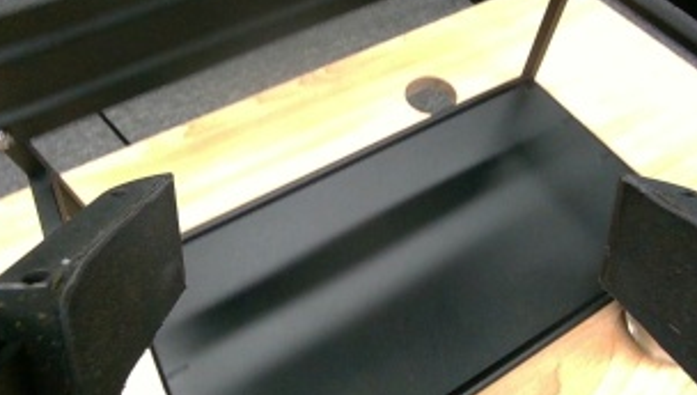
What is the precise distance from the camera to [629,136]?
0.414 m

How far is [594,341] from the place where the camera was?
1.090ft

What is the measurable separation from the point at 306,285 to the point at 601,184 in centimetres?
24.0

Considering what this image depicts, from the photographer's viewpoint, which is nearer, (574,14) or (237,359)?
(237,359)

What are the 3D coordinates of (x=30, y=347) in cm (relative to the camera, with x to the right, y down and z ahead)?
(-4.0, 1.9, 6.4)

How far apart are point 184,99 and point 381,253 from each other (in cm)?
120.2

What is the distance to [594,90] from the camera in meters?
0.441

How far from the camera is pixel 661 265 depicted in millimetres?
83

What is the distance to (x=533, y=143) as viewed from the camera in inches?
15.97

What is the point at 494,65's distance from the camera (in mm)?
468

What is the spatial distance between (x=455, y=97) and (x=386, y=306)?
0.683 feet

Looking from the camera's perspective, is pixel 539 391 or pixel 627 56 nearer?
pixel 539 391

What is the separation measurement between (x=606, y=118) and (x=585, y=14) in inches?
5.97

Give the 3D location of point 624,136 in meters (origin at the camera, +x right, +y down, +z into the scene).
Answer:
(0.230, -0.051, 0.414)

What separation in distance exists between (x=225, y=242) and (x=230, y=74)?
1.198 metres

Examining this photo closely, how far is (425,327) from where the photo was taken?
0.326m

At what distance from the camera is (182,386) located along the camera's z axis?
0.305m

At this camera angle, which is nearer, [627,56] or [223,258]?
[223,258]

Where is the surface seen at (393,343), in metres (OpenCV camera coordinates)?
(0.028, 0.092, 0.320)

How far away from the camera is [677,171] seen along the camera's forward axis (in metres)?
0.396

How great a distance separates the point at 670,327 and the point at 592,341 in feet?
0.922
